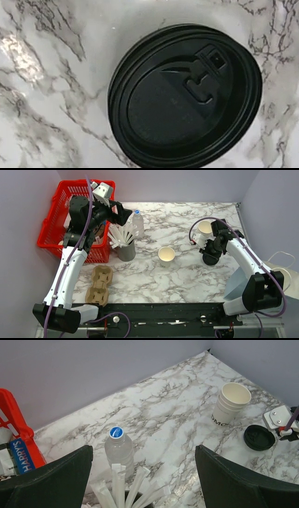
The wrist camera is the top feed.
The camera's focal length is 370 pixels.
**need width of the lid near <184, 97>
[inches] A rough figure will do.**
4

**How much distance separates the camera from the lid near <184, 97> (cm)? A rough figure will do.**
22

